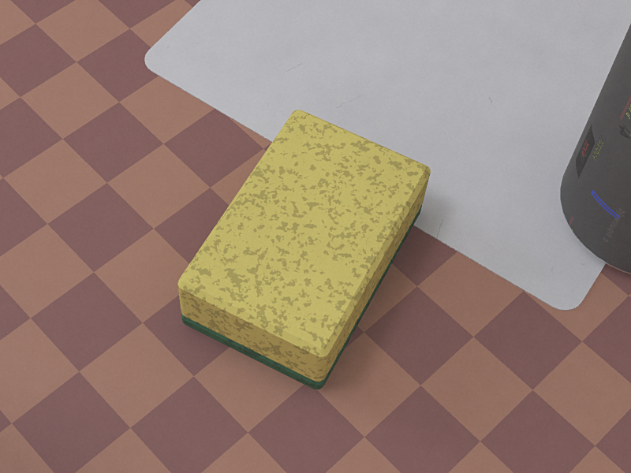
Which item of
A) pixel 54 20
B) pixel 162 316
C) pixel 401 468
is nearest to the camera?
pixel 401 468

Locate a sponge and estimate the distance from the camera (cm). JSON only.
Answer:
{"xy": [304, 247], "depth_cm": 37.1}

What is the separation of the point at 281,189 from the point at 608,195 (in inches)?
4.60

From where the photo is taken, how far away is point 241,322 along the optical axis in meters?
0.360

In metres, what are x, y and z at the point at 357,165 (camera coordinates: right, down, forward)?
(0.015, -0.026, 0.391)

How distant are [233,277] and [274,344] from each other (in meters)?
0.027

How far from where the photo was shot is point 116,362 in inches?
14.88

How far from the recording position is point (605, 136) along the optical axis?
1.209ft

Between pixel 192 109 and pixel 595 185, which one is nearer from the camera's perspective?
pixel 595 185

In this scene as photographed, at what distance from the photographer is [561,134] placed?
44.2 cm

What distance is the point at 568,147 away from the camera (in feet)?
1.439

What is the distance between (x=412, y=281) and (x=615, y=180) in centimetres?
8.3

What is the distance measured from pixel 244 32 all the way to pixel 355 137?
0.308ft

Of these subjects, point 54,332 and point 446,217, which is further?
point 446,217

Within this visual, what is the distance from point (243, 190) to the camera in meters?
0.383

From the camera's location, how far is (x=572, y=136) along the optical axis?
1.449 ft

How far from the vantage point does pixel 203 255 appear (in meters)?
0.367

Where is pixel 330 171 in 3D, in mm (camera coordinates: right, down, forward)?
(5, -24, 389)
